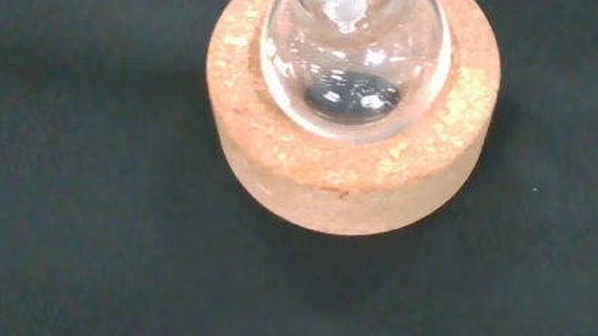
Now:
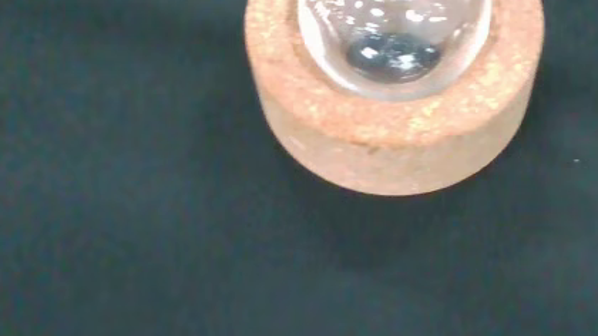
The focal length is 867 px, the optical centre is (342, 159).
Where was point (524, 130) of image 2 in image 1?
[483, 160]
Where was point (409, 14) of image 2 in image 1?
[369, 57]
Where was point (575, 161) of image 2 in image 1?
[535, 191]
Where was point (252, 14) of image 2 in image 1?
[214, 63]
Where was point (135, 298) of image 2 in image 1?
out of view
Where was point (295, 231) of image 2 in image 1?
[266, 277]
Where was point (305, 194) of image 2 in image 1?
[274, 238]
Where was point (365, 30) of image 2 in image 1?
[330, 78]
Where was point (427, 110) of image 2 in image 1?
[395, 151]
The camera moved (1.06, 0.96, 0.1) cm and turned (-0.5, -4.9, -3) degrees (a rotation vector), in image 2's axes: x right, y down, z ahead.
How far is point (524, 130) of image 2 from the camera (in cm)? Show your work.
In image 1: (483, 160)
Lens distortion: small
Without the rotation = (483, 160) rotated by (0.5, 4.9, 3) degrees = (560, 162)
Shift in x = 560 - 524 = 36 px
Pixels from centre = 560 - 342 = 218 px
Depth = (focal length * move right - pixels from centre * move ahead) / shift = (867 * 1.06 - 218 * 0.1) / 36 = (919.02 - 21.8) / 36 = 897.22 / 36 = 24.9 cm
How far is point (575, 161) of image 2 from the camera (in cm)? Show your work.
In image 1: (535, 191)
Lens distortion: small
Without the rotation = (535, 191) rotated by (0.5, 4.9, 3) degrees = (613, 196)
Shift in x = 613 - 575 = 38 px
Pixels from centre = 613 - 342 = 271 px
Depth = (focal length * move right - pixels from centre * move ahead) / shift = (867 * 1.06 - 271 * 0.1) / 38 = (919.02 - 27.1) / 38 = 891.92 / 38 = 23.5 cm
